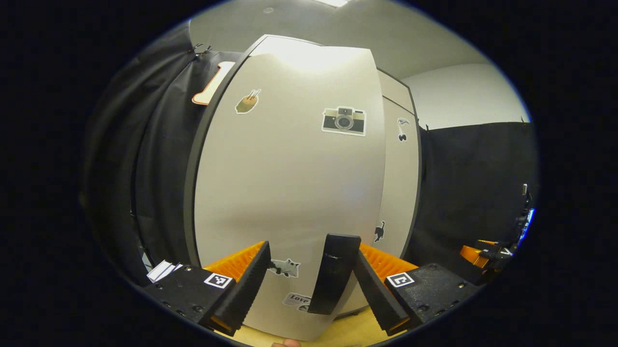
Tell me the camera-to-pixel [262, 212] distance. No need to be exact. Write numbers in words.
Sixteen centimetres.

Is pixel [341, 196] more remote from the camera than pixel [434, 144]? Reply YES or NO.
NO.

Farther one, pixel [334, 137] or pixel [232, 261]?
Pixel [334, 137].

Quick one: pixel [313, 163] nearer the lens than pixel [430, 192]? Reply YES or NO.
YES.

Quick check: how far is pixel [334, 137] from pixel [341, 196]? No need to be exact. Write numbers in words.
Eight centimetres.

